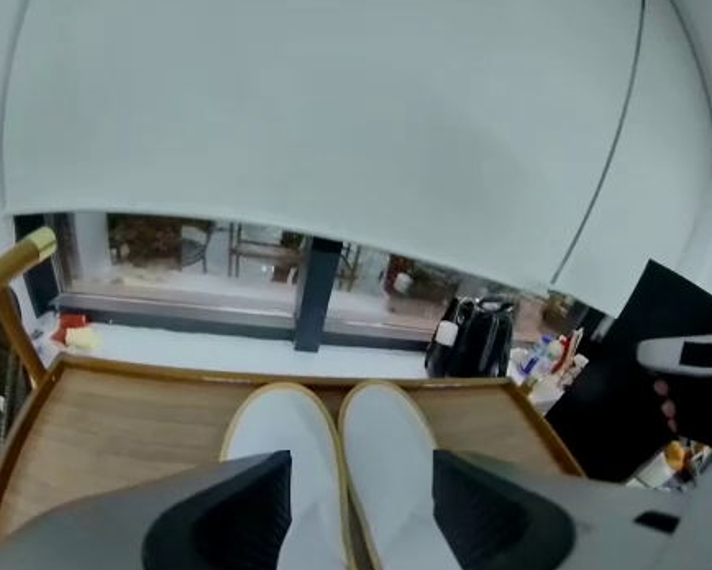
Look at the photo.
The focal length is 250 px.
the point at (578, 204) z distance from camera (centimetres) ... 67.4
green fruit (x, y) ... green fruit not found
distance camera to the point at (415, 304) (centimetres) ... 109.8
